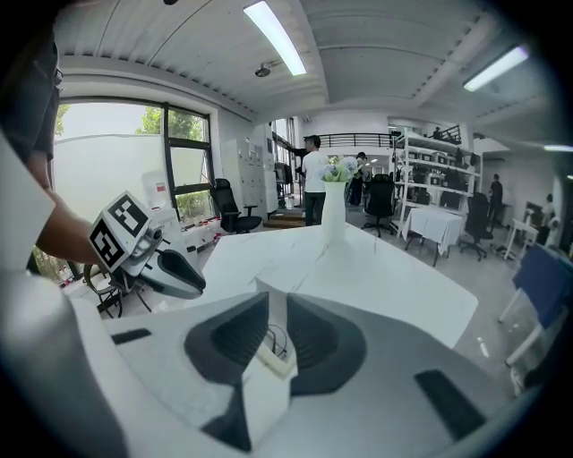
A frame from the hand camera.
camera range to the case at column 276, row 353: 0.158 meters
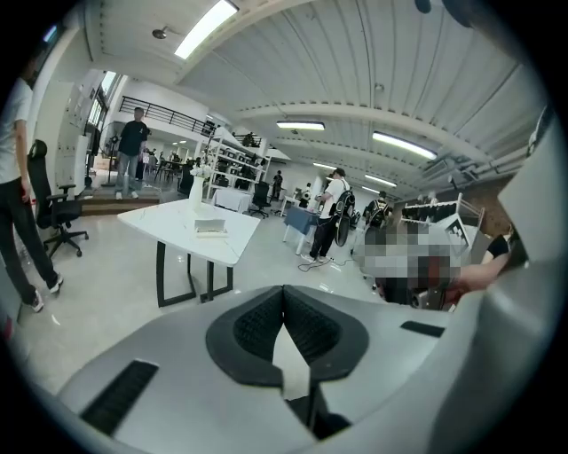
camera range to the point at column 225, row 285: 1.251 meters
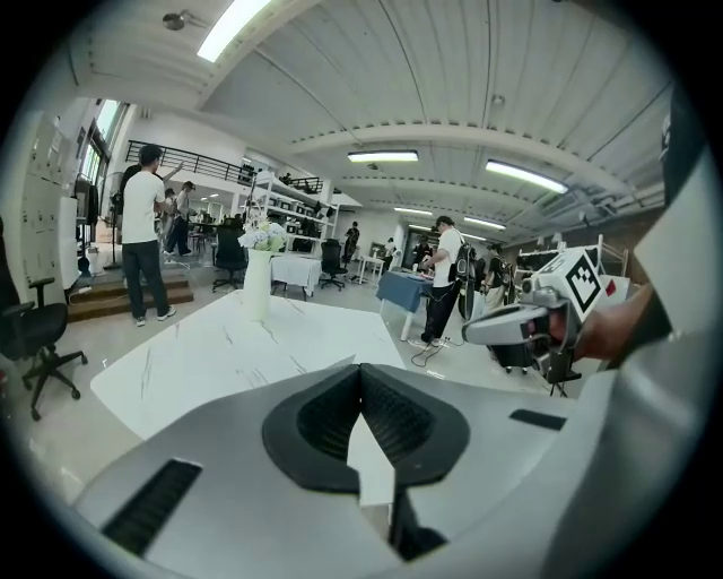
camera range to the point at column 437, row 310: 1.855 meters
